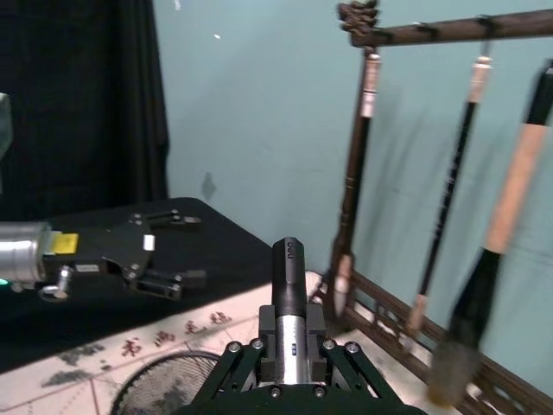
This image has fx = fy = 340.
How far is the black-capped silver marker seen at x=289, y=267 from me, looking through this camera?
Answer:
around 16.9 cm
Which lies at a shorter distance from the camera: the spot at pixel x=47, y=371 or the spot at pixel x=325, y=70?
Answer:
the spot at pixel x=47, y=371
Work out how far the spot at pixel x=494, y=334 is from the camera's viewpoint.
Answer:
around 35.7 cm
